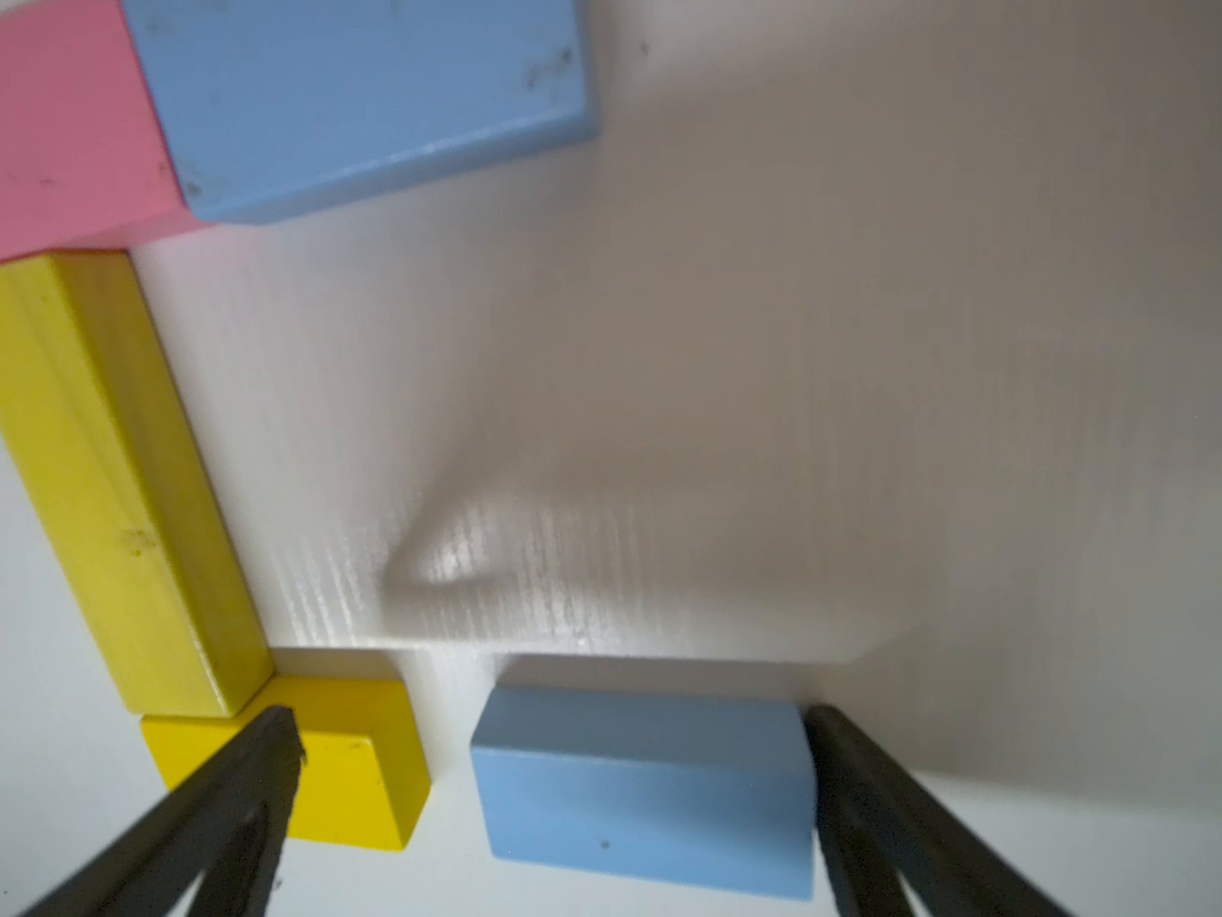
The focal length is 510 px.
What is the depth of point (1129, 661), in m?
0.083
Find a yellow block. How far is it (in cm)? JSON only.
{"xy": [50, 319], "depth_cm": 8.8}
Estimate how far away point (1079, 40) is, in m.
0.063
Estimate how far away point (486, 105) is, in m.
0.064
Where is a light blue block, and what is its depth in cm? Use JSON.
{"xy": [320, 103], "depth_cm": 6.8}
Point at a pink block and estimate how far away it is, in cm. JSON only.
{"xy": [4, 128], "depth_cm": 7.7}
